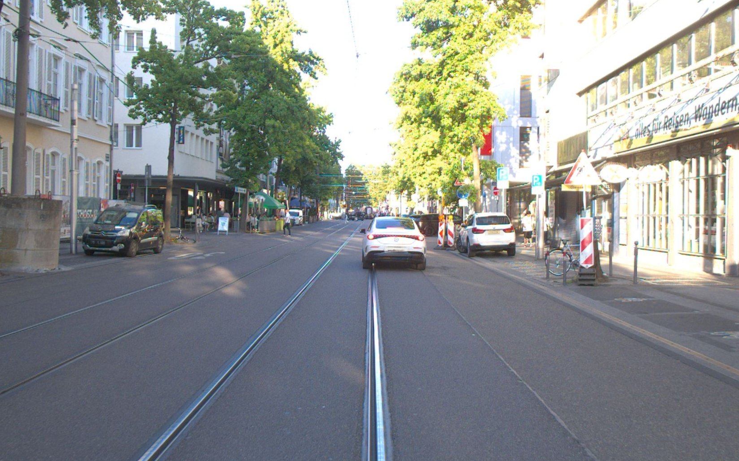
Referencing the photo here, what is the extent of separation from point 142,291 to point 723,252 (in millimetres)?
14963

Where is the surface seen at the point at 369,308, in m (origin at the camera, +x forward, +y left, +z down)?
(12.11, -0.01, 1.23)

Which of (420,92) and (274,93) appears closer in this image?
(420,92)

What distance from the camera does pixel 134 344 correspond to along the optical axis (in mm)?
8551

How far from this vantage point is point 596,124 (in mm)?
28706

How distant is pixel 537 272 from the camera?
20.5m

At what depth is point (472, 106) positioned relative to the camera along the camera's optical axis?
34484mm

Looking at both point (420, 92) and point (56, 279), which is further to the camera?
point (420, 92)

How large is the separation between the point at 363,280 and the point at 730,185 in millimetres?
10102

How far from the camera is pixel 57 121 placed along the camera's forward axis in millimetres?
30624

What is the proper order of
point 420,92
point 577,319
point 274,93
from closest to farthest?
point 577,319 < point 420,92 < point 274,93

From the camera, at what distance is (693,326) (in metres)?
10.5

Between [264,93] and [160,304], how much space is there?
43.5m

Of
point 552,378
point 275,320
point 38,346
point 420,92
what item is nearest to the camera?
point 552,378

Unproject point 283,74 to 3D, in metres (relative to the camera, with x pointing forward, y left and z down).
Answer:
(54.31, 6.46, -11.17)

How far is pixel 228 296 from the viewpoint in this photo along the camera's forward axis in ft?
43.8

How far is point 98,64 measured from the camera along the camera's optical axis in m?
36.9

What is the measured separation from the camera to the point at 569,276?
18.7 metres

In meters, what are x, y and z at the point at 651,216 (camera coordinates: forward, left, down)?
(24.28, -9.54, -0.44)

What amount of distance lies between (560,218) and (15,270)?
25190 mm

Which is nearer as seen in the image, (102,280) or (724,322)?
(724,322)

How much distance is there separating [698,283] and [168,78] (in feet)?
85.7

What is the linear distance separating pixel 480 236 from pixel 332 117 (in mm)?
45116
